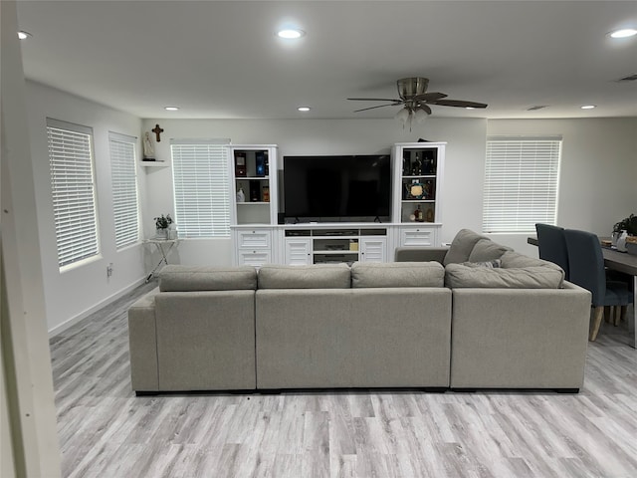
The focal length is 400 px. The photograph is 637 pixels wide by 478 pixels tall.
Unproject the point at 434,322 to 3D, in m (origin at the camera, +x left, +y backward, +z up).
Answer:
(-0.77, -2.65, -0.55)

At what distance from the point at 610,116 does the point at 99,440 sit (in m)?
7.30

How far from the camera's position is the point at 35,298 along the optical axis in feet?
2.85

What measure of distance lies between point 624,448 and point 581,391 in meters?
0.62

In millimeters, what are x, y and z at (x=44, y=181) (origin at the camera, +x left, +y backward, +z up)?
(2505, -3639, 523)

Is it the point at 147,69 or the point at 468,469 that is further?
the point at 147,69

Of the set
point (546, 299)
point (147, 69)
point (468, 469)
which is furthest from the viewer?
point (147, 69)

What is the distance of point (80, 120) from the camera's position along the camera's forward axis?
4.24 meters

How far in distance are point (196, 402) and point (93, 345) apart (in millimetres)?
1557

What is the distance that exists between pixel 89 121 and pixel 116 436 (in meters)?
3.51

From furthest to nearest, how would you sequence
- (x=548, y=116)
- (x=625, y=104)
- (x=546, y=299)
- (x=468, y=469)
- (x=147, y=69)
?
(x=548, y=116) → (x=625, y=104) → (x=147, y=69) → (x=546, y=299) → (x=468, y=469)

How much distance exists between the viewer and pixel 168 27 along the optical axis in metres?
2.29

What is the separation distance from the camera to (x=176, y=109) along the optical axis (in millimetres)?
4980

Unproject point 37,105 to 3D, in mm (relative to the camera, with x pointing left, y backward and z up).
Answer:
(2531, -3586, 1205)

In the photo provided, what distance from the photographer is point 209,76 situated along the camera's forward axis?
3369 mm

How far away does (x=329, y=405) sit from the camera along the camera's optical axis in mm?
2602

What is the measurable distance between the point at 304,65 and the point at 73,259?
3100 mm

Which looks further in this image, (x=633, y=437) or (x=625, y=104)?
(x=625, y=104)

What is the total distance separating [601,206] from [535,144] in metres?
1.43

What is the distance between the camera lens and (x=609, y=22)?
229 cm

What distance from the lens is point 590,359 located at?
3279mm

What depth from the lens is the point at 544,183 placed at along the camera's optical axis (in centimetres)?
630
